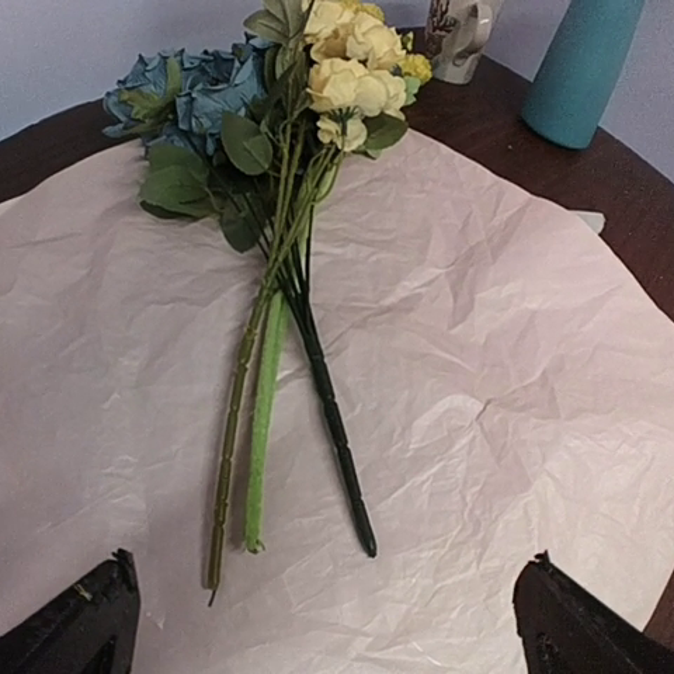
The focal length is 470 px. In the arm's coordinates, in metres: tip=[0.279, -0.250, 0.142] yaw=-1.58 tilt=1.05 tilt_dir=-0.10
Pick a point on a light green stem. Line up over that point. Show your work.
Light green stem: pixel (275, 323)
Where the gripper would land: (289, 617)
Offset right in the picture ≈ -0.014 m
Offset up in the picture ≈ 0.159 m
Picture right, in the arm's axes = (cos(yaw), sin(yaw)) = (cos(-1.58), sin(-1.58)) = (-0.009, -1.000)
Picture up, in the arm's axes = (-sin(yaw), cos(yaw)) = (1.000, -0.009)
Move = offset right × picture right + offset up × picture up = -0.014 × (-0.009, -1.000) + 0.159 × (1.000, -0.009) = (0.159, 0.013) m
Target = tip + move = (0.279, -0.250) + (0.159, 0.013) = (0.438, -0.237) m
Length of the move = √(0.159² + 0.013²) = 0.160 m
Lined up already (within 0.02 m)? 0.160 ≥ 0.02, so no
